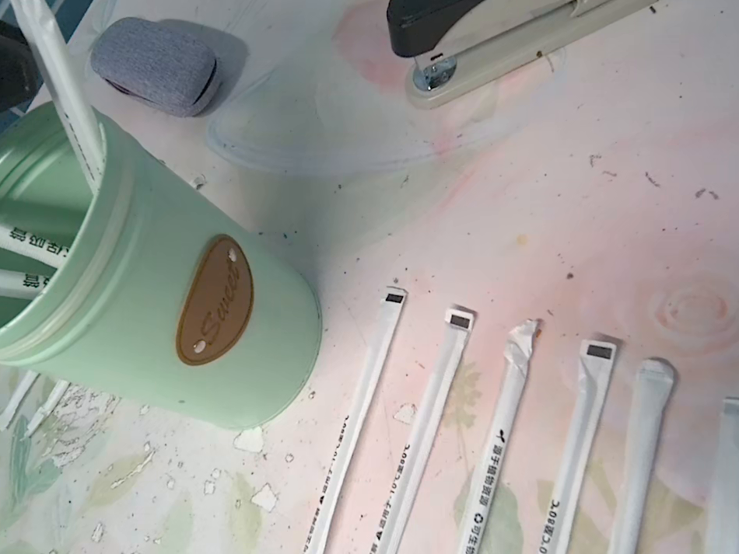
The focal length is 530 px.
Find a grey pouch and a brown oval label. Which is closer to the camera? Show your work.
Grey pouch: pixel (150, 59), depth ~ 44.1 cm
Brown oval label: pixel (218, 305), depth ~ 23.7 cm
Depths: 23.7 < 44.1
Answer: brown oval label
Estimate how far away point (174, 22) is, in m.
0.515
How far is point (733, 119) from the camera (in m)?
0.257
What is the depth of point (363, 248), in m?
0.327
